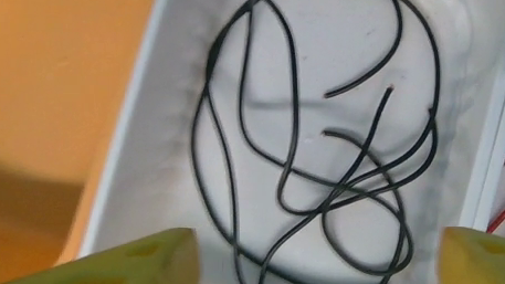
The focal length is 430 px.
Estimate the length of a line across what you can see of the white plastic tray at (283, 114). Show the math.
Real size: about 16.2 cm
Edge pixels: (134, 74), (487, 170)
Apparent size = sqrt((487 - 134)^2 + (170 - 74)^2) = 366 px
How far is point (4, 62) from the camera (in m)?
0.28
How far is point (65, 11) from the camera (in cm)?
27.7
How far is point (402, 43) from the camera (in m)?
0.25
